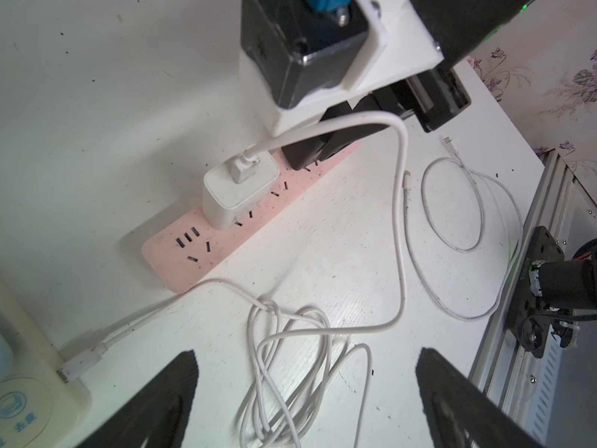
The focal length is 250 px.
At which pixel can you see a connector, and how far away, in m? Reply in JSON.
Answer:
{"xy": [79, 363], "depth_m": 0.166}

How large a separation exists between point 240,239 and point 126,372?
0.12 m

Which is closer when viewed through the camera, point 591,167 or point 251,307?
point 251,307

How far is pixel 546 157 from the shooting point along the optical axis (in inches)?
20.19

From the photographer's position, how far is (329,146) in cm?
19.2

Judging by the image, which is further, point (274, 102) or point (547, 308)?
point (547, 308)

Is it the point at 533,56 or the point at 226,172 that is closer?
the point at 226,172

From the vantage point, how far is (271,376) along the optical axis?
8.53 inches

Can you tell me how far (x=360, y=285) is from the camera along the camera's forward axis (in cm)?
26.9

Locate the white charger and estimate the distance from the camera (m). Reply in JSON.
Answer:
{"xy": [238, 189], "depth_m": 0.154}

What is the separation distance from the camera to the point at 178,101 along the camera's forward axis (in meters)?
0.24

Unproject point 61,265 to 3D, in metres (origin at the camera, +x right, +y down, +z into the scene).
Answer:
(-0.168, 0.027, 0.186)

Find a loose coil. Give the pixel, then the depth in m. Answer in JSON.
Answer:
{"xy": [292, 350], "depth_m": 0.228}

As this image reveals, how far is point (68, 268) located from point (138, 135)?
11.1cm

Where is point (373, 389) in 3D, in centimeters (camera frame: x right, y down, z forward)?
(7.5, 15.3, 24.8)

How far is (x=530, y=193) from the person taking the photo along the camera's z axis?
1.426ft

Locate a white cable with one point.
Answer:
(397, 232)

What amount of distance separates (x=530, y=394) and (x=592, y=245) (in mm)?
210

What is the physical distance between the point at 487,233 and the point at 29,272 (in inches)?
19.87

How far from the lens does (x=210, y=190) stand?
14.8cm

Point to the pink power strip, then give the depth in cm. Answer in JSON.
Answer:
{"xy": [187, 264], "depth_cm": 19.0}

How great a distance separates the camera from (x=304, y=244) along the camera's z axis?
0.26m
